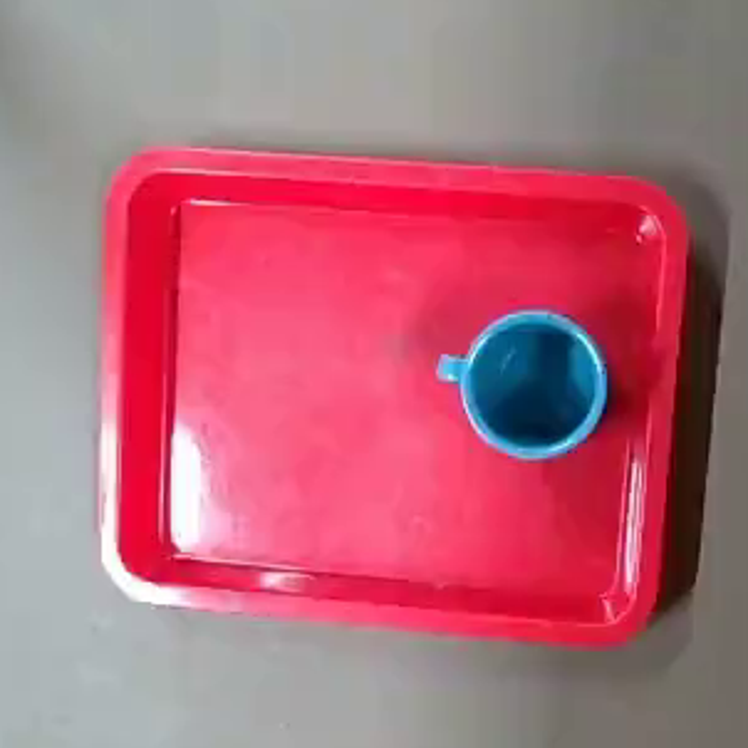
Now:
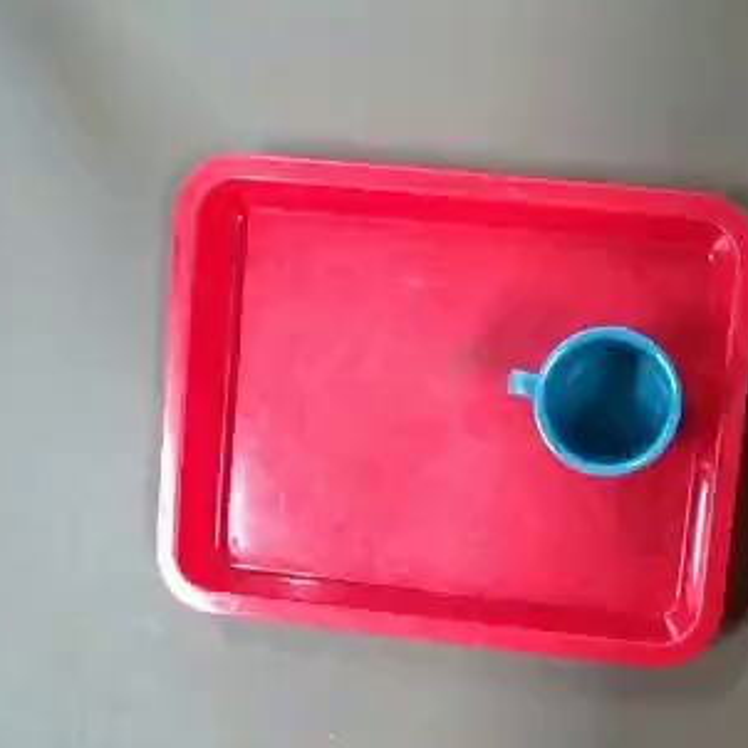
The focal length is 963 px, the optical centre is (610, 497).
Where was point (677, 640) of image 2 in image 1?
[615, 621]
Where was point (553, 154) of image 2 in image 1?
[479, 141]
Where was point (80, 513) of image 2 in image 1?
[26, 510]
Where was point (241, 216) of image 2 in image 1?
[174, 209]
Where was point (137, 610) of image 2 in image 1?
[85, 604]
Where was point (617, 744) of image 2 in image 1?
[561, 725]
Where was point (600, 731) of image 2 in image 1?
[544, 713]
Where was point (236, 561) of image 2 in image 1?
[179, 552]
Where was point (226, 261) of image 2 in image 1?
[159, 256]
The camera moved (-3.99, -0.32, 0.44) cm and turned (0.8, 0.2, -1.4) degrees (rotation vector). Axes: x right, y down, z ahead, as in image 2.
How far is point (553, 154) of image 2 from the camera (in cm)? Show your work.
Match in image 1: (479, 141)
Lens distortion: small
Corrected for the turn = (479, 141) rotated by (-0.8, -0.2, 1.4) degrees = (485, 153)
Parallax in x = 485 - 553 = -68 px
Pixels from centre = 485 - 610 = -125 px
Depth = (focal length * move right - pixels from centre * move ahead) / parallax = (963 * (-3.99) - (-125) * 0.44) / (-68) = (-3842.37 - (-55)) / (-68) = -3787.37 / (-68) = 55.7 cm
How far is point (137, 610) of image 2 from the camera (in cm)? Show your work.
Match in image 1: (85, 604)
Lens distortion: small
Corrected for the turn = (85, 604) rotated by (-0.8, -0.2, 1.4) degrees = (77, 605)
Parallax in x = 77 - 137 = -60 px
Pixels from centre = 77 - 610 = -533 px
Depth = (focal length * move right - pixels from centre * move ahead) / parallax = (963 * (-3.99) - (-533) * 0.44) / (-60) = (-3842.37 - (-234.52)) / (-60) = -3607.85 / (-60) = 60.1 cm
